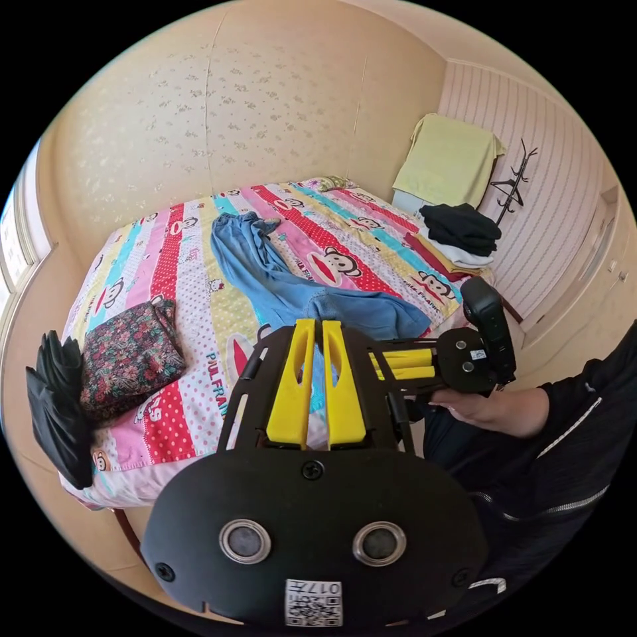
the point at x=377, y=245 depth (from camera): 0.73 metres
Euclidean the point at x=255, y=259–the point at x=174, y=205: 1.12 metres
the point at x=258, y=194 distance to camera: 1.05 metres
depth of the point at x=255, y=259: 0.54 metres
